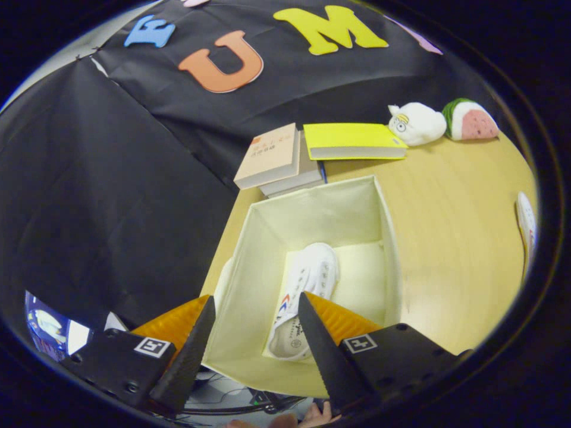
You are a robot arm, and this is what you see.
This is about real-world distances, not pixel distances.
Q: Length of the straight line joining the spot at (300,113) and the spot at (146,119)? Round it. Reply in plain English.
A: Just about 70 cm.
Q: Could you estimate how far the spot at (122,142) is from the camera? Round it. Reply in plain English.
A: Somewhere near 53 cm.
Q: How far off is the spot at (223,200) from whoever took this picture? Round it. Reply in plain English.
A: Roughly 96 cm from the viewpoint.
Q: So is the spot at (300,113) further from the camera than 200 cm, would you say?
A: No.
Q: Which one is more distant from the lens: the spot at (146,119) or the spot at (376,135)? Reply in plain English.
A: I think the spot at (146,119).
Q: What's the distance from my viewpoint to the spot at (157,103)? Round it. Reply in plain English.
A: 59 cm from the camera.
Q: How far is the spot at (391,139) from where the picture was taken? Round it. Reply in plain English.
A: I'd estimate 43 cm.
